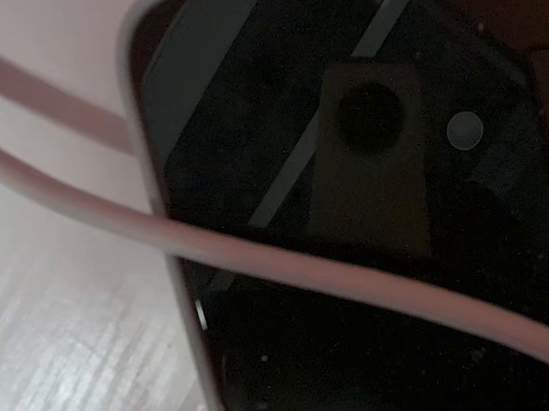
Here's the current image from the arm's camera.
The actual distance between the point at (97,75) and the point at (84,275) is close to 36mm.
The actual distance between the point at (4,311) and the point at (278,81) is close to 70mm.
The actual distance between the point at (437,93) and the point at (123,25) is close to 57mm.
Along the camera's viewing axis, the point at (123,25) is 99mm out.
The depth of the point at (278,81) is 86mm.
